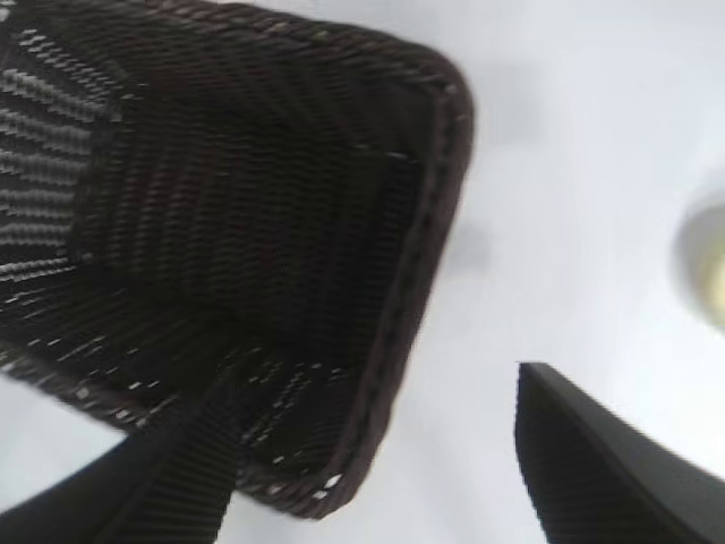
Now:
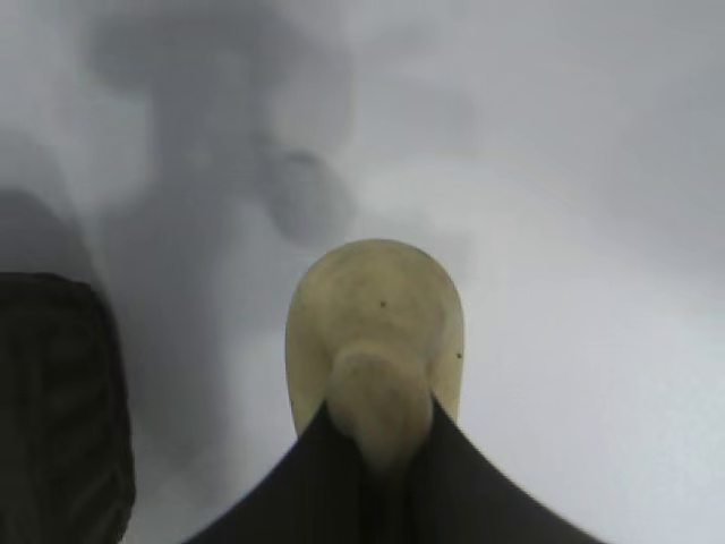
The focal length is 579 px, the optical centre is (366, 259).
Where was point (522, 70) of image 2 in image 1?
out of view
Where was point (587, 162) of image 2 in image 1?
out of view
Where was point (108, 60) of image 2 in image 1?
out of view
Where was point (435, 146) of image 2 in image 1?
out of view
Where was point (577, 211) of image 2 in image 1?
out of view
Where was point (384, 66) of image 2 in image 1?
out of view
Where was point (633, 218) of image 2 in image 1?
out of view
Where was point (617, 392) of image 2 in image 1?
out of view
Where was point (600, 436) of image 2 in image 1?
out of view
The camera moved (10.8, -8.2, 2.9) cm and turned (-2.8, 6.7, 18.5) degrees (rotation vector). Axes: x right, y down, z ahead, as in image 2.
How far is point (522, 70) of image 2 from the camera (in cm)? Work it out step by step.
Match in image 1: out of view, so can't triangulate
Depth by eye ≈ 27.8 cm
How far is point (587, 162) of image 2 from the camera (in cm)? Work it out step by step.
Match in image 1: out of view, so can't triangulate
Depth by eye ≈ 27.4 cm
